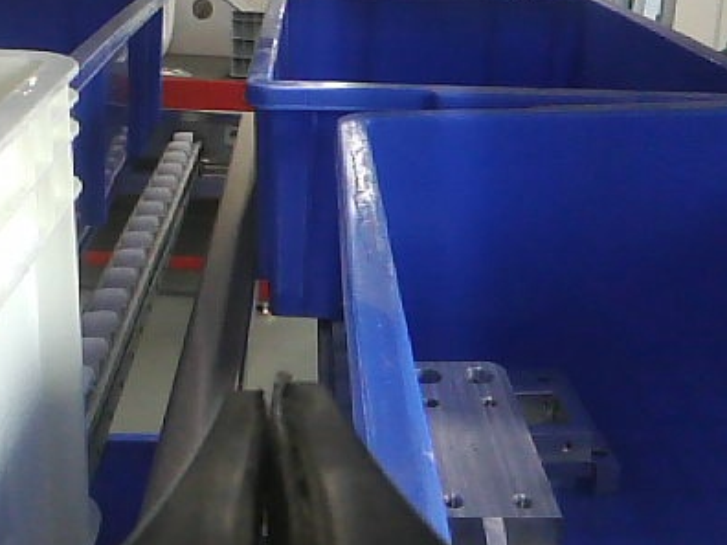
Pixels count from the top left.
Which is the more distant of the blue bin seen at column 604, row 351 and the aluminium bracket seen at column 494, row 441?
blue bin
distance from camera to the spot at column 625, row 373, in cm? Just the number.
57.7
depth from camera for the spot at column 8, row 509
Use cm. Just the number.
31.9
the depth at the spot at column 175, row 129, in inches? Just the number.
39.7
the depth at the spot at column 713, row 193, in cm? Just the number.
54.6
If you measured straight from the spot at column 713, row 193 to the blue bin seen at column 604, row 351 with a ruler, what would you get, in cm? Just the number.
11.3
